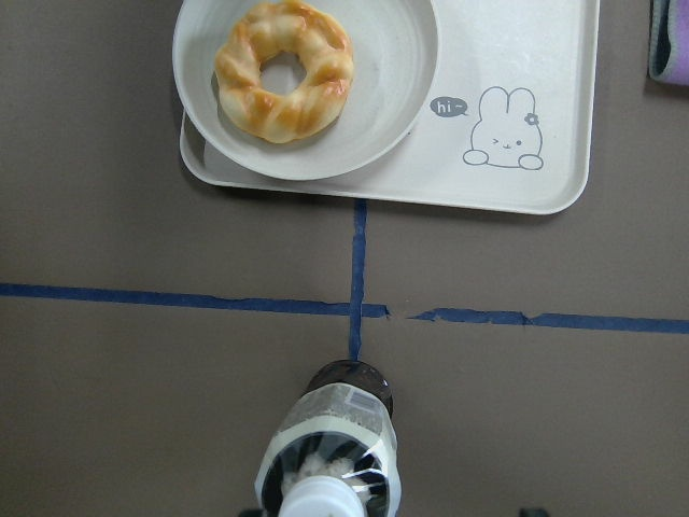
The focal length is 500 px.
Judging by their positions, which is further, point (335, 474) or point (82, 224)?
point (82, 224)

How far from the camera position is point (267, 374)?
382 millimetres

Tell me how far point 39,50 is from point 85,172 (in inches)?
4.49

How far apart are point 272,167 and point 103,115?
0.500 ft

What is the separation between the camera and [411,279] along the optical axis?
38.0cm

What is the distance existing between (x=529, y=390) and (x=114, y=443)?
0.319 meters

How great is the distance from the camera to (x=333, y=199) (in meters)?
0.388

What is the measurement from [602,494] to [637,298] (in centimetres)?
14.6

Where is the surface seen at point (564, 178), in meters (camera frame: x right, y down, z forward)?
(0.166, -0.060, 0.377)

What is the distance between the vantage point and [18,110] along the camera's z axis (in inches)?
16.11

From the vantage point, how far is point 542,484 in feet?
1.199

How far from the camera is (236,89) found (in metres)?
0.367

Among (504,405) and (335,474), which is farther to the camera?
(504,405)

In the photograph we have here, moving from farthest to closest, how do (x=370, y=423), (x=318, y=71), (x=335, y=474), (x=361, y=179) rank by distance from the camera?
(x=361, y=179)
(x=318, y=71)
(x=370, y=423)
(x=335, y=474)

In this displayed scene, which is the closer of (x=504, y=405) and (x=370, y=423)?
(x=370, y=423)

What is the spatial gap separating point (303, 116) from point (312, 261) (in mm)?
108

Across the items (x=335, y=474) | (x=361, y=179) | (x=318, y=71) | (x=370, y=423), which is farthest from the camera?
(x=361, y=179)

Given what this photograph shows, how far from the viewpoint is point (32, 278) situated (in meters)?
0.398

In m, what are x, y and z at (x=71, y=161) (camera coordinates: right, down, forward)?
(-0.222, -0.078, 0.403)

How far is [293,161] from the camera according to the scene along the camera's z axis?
38.2cm

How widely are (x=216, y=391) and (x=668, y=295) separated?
347 millimetres

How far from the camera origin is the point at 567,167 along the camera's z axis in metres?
0.378

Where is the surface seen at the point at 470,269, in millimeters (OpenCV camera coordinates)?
(95, 10, 378)
